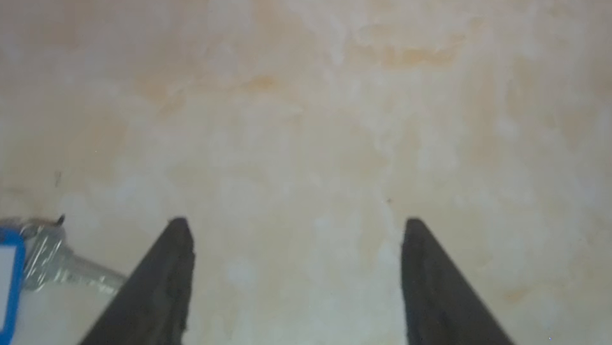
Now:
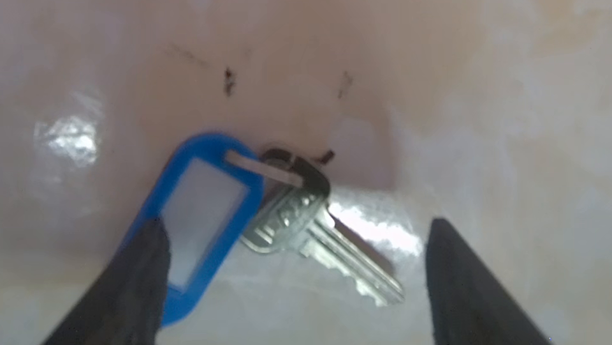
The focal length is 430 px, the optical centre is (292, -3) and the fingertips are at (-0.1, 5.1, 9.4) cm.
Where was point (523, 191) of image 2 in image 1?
[184, 194]
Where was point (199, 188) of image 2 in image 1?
out of view
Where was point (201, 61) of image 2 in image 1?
out of view
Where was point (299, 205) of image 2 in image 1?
[51, 250]
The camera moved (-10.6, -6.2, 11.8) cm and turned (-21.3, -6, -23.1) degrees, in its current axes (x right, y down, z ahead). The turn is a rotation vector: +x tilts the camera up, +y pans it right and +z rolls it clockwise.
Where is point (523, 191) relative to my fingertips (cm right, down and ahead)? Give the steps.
In image 1: (184, 194)
Lens distortion: small
With the camera's turn undone = (184, 194) rotated by (21.3, 6, 23.1) degrees = (205, -19)
Parallax in x = 205 − 523 = -318 px
Pixels from centre = 205 − 292 = -87 px
Depth = (focal length × move right − pixels from centre × move ahead) / parallax = (430 × (-10.6) − (-87) × 11.8) / (-318) = (-4558 − (-1026.6)) / (-318) = -3531.4 / (-318) = 11.1 cm
Right of the camera ≈ 6.0 cm
Down from the camera ≈ 4.7 cm
From the fingertips = (right, down, depth) − fingertips = (6.0, 4.7, 11.1) − (-0.1, 5.1, 9.4) = (6.1, -0.4, 1.7) cm
Would closing now pinch that exact spot? no
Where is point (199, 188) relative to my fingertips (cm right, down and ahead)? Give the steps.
In image 1: out of view, so can't triangulate
Estimated depth ≈ 9.7 cm
Right of the camera ≈ -2.1 cm
Down from the camera ≈ 4.0 cm
From the fingertips = (right, down, depth) − fingertips = (-2.1, 4.0, 9.7) − (-0.1, 5.1, 9.4) = (-2.0, -1.1, 0.3) cm
Would closing now pinch that exact spot? maybe
